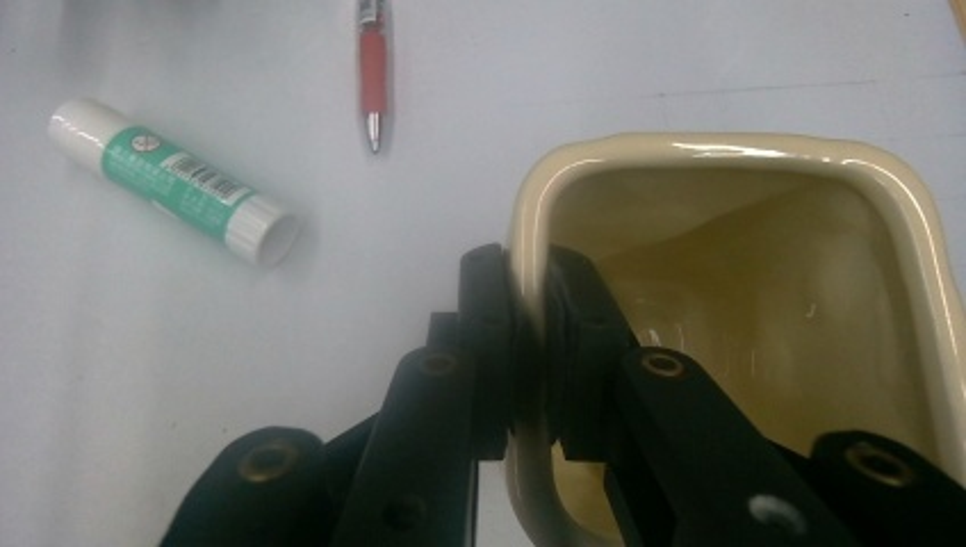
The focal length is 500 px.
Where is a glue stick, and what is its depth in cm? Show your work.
Pixel: (115, 147)
Endpoints: (55, 112), (288, 246)
Span in the image = sqrt((288 - 55)^2 + (246 - 112)^2) = 269 px
Physical span: about 10.0 cm
Distance = focal length * physical span / span in the image = 500 * 10.0 / 269 = 18.6 cm
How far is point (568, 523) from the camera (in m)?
0.084
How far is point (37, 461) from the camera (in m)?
0.180
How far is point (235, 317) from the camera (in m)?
0.194
